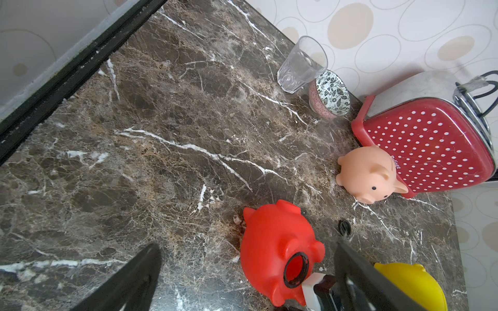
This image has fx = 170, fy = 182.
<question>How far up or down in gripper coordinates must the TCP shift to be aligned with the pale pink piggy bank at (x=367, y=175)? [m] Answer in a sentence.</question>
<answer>The up/down offset of the pale pink piggy bank at (x=367, y=175) from the tool axis, in gripper coordinates, is 0.109 metres down.</answer>
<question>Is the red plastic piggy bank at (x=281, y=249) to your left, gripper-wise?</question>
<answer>no</answer>
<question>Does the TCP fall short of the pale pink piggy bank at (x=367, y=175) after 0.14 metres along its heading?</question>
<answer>yes</answer>
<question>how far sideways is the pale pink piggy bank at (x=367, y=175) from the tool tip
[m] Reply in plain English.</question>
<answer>0.248 metres to the right to line up with the pale pink piggy bank at (x=367, y=175).</answer>
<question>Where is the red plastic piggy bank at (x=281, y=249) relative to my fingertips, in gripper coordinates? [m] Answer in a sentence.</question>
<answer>The hand-frame displacement from the fingertips to the red plastic piggy bank at (x=281, y=249) is 0.042 metres to the right, 0.103 metres down and 0.078 metres forward.</answer>
